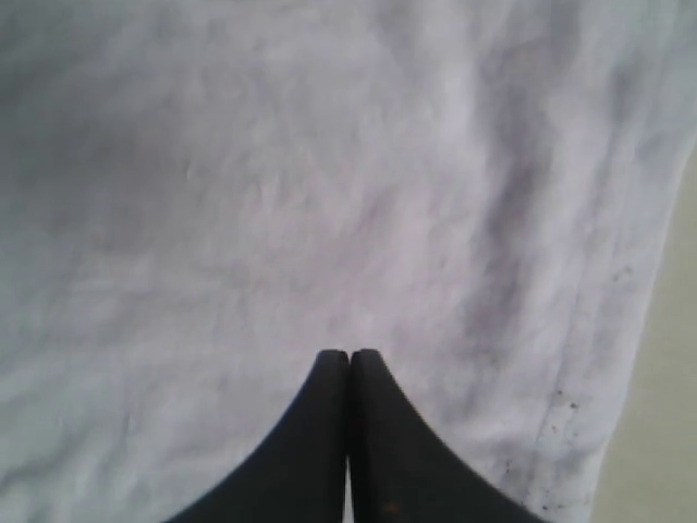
Could you figure out which of the spot at (159,424) and the spot at (521,319) is farther away? Tell me briefly.
The spot at (159,424), I'd say.
What's the length of the vector from the spot at (584,198) to the spot at (387,497)? In cm, please. Tell me briefly.
Somewhere around 13.2 centimeters.
I want to know how far the spot at (566,268) is from the spot at (245,209). In cm, please. Answer in a sentence.
My estimate is 11.0 centimeters.
Has the spot at (245,209) got more than 14 centimeters of space between it and the camera?
yes
Determine the distance from the spot at (521,319) to the spot at (247,280). In cm, please. Answer in a sentence.
My estimate is 9.6 centimeters.
Which has the larger depth value, the spot at (584,198) or the spot at (387,497)? Answer in a sentence.
The spot at (584,198), it's more distant.
What's the range from the camera to the spot at (566,268)? In cm, please. Tell me briefly.
Depth: 17.2 centimeters.
